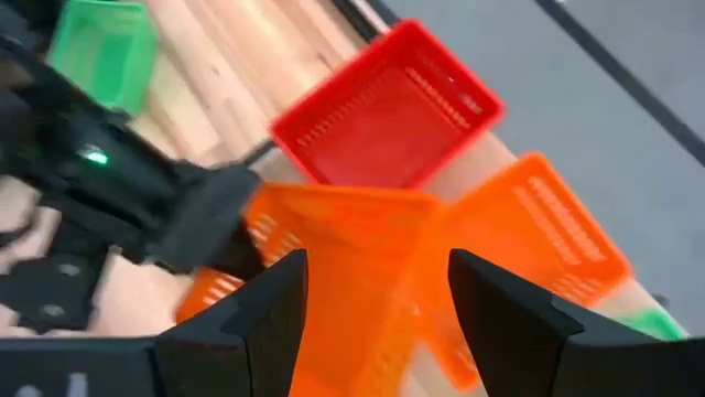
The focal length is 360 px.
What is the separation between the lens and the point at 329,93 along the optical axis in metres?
0.30

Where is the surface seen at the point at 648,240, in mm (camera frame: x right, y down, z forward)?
(1057, 141, 1257)

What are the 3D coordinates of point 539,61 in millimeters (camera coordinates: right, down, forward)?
(759, -562, 1428)

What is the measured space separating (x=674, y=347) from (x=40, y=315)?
0.23 meters

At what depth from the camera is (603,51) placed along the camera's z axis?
142.5 centimetres

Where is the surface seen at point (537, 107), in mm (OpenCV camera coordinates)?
(726, -364, 1384)

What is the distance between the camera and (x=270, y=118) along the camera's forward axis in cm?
51.5

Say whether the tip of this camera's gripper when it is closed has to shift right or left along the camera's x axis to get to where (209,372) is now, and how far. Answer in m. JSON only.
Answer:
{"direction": "left", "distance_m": 0.028}

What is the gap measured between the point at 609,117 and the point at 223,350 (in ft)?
5.57

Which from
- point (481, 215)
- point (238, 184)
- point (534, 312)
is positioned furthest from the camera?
point (481, 215)

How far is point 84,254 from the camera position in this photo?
0.18m

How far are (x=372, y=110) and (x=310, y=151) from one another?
72 mm

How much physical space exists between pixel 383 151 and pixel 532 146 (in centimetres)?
122.3

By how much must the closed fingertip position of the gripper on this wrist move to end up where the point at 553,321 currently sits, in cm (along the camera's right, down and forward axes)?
(2.6, 0.3, -4.5)

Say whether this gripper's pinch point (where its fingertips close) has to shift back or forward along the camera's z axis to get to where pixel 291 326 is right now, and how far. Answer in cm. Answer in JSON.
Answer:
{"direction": "back", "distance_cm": 2.6}

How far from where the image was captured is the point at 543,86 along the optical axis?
1.40m

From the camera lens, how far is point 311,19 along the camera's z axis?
0.55m

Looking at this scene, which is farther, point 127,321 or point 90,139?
point 127,321

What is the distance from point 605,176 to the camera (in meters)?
1.31

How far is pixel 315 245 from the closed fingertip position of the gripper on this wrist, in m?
0.18

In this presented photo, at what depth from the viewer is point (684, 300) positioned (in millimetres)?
1212

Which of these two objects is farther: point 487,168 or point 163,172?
point 487,168

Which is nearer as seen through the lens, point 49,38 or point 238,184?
point 238,184

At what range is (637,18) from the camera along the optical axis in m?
1.45

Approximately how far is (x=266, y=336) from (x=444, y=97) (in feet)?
0.99

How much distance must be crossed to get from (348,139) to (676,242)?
1.49m

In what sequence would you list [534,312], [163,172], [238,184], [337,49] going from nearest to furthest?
1. [534,312]
2. [238,184]
3. [163,172]
4. [337,49]
